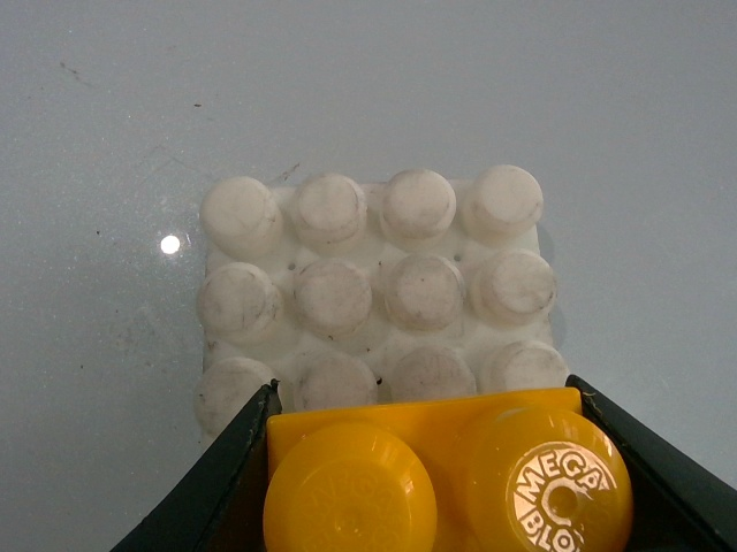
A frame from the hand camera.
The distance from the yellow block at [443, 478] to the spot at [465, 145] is 0.154 metres.
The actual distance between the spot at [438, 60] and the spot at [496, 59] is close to 0.027 metres.
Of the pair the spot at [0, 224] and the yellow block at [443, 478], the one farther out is the spot at [0, 224].
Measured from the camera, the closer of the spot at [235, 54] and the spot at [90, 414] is the spot at [90, 414].
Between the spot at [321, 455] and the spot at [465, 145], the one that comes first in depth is the spot at [321, 455].
